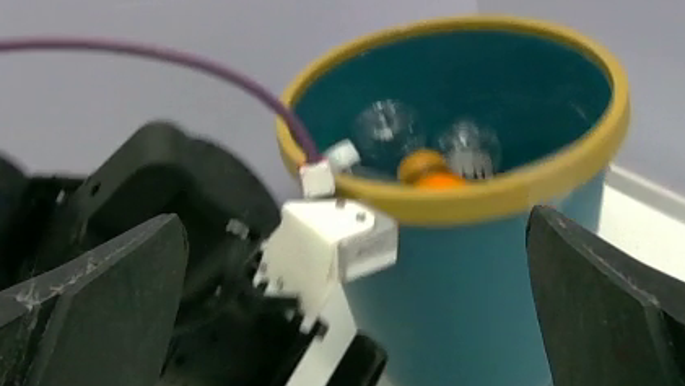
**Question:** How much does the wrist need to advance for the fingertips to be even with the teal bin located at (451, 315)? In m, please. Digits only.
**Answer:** 0.108

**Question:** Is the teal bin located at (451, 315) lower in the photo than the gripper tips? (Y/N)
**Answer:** Y

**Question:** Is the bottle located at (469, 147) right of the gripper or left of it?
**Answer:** right

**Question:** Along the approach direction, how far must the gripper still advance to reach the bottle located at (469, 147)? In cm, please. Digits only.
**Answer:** 26.7

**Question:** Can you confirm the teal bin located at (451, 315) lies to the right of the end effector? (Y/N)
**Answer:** Y

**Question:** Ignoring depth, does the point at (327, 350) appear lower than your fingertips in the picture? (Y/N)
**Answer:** Y

